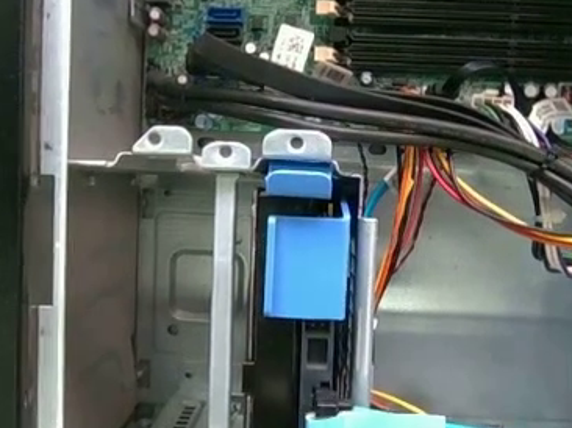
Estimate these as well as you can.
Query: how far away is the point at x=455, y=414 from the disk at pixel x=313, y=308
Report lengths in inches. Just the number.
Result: 7.7
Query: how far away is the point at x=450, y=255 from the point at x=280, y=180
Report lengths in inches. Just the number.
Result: 7.3
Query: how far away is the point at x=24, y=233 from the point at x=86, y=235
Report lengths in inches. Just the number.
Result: 3.6
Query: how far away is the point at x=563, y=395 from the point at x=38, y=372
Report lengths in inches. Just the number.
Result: 10.6
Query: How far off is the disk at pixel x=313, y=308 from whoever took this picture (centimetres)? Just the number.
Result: 15.9
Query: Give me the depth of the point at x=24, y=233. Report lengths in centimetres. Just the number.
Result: 14.6
